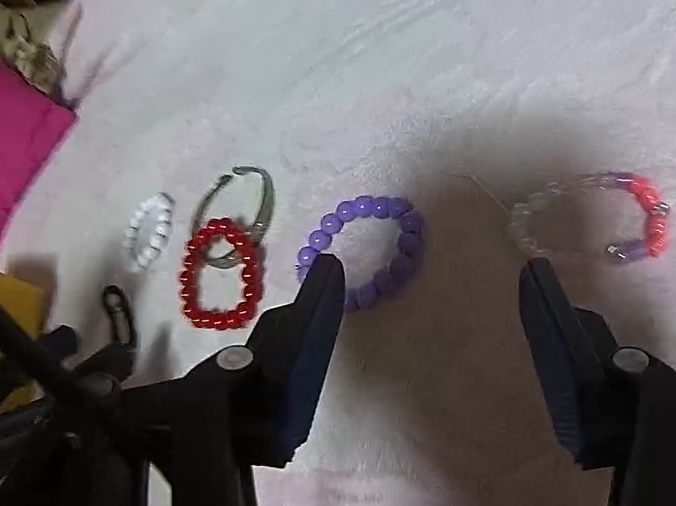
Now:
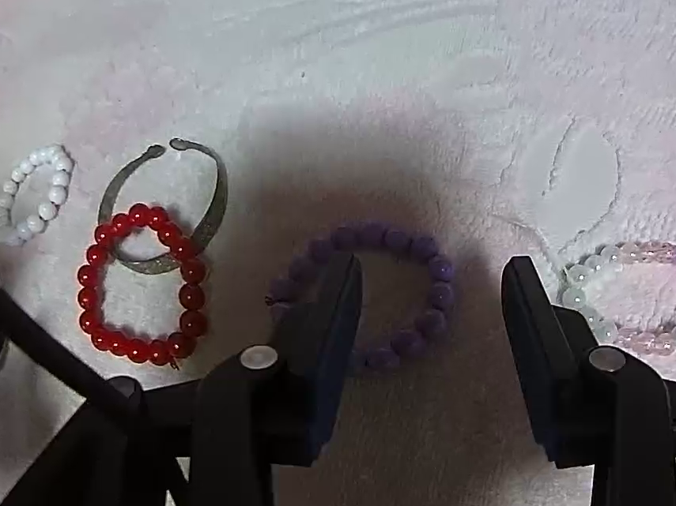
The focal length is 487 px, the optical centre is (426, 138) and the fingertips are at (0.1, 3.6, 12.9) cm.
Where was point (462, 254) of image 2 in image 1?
[429, 206]
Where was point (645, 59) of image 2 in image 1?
[594, 4]
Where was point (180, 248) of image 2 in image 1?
[241, 243]
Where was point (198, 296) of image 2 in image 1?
[256, 274]
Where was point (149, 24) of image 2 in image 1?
[213, 83]
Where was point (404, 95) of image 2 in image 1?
[389, 93]
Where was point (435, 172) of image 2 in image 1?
[411, 148]
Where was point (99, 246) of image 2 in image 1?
[191, 256]
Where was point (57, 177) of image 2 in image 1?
[161, 215]
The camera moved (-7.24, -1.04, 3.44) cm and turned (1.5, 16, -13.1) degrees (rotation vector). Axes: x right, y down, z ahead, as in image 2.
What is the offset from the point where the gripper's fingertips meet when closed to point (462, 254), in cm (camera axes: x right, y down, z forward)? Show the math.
Same point in image 1: (429, 206)
Lens distortion: small
Without the rotation = (429, 206) rotated by (-1.5, -16, 13.1) degrees = (272, 205)
Parallax in x = 272 - 462 = -190 px
Pixels from centre = 272 - 426 = -154 px
Depth = (focal length × move right - pixels from centre × move ahead) / parallax = (487 × (-7.24) - (-154) × 3.44) / (-190) = (-3525.88 - (-529.76)) / (-190) = -2996.12 / (-190) = 15.8 cm
Right of the camera = (x - centre x) × depth / focal length = (462 - 426) × 15.8 / 487 = 1.2 cm
Down from the camera = (y - centre y) × depth / focal length = (254 - 138) × 15.8 / 487 = 3.8 cm
Offset = (right, down, depth) - fingertips = (1.2, 3.8, 15.8) - (0.1, 3.6, 12.9) = (1.1, 0.2, 2.9) cm
Between the fingers? no
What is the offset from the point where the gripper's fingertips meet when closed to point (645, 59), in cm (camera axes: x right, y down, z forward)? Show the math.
Same point in image 1: (594, 4)
Lens distortion: large, but it mostly cancels out here
Without the rotation = (594, 4) rotated by (-1.5, -16, 13.1) degrees = (475, 49)
Parallax in x = 475 - 645 = -170 px
Pixels from centre = 475 - 426 = 49 px
Depth = (focal length × move right - pixels from centre × move ahead) / parallax = (487 × (-7.24) - 49 × 3.44) / (-170) = (-3525.88 - 168.56) / (-170) = -3694.44 / (-170) = 21.7 cm
Right of the camera ≈ 10.7 cm
Down from the camera ≈ -3.8 cm
Offset = (right, down, depth) - fingertips = (10.7, -3.8, 21.7) - (0.1, 3.6, 12.9) = (10.6, -7.4, 8.8) cm
Between the fingers? no
